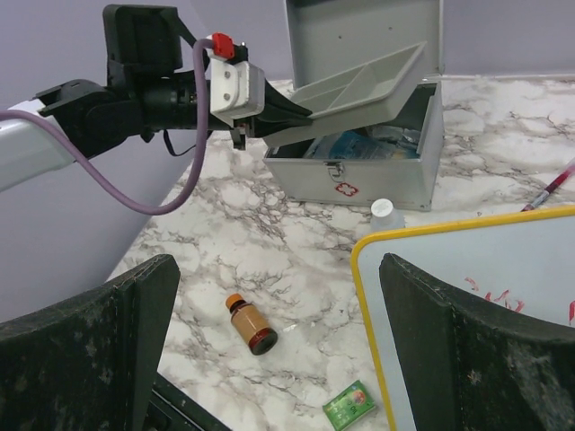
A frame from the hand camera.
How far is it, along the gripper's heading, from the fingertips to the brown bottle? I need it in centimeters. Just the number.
13.2
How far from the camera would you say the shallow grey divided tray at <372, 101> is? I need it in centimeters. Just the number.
38.8
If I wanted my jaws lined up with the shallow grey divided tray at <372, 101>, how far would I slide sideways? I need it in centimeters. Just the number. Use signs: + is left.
-9.8
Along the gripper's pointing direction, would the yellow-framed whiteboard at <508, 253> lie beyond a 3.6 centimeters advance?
yes
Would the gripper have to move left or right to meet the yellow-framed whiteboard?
right
